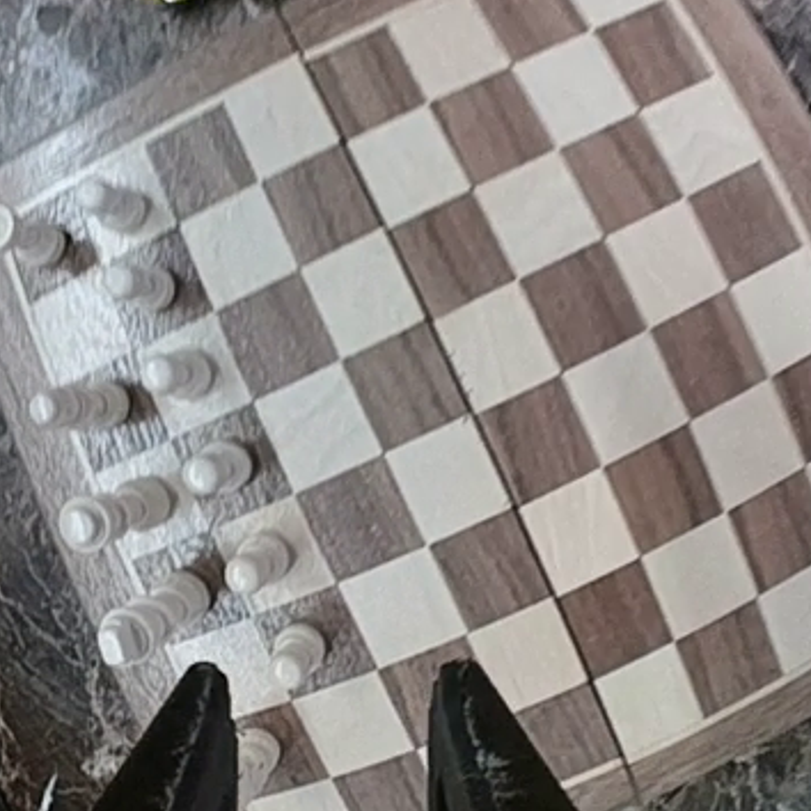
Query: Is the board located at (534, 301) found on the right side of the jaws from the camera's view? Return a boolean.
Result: true
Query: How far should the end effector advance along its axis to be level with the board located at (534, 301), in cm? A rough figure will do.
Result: The approach depth from the fingertips to the board located at (534, 301) is about 14 centimetres.
